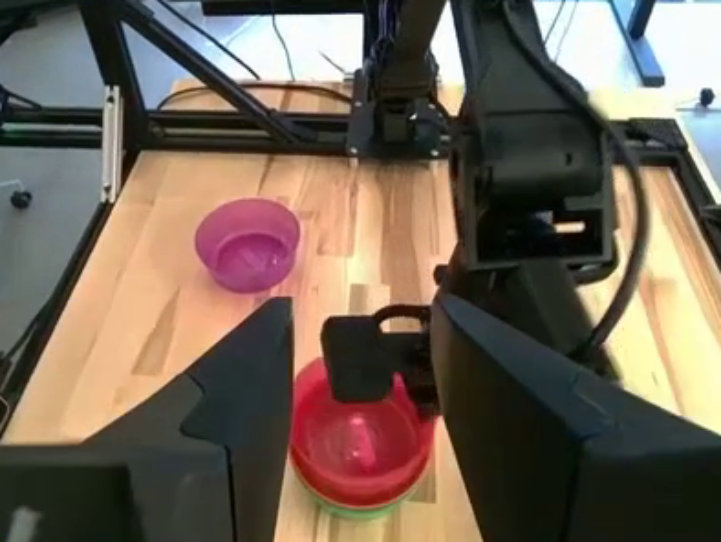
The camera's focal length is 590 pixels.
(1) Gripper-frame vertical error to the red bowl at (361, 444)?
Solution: 29.7 cm down
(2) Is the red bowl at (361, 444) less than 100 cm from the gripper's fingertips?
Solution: yes
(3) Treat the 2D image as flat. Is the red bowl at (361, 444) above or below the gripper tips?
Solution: below
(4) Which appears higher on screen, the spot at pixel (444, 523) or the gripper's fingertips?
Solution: the gripper's fingertips
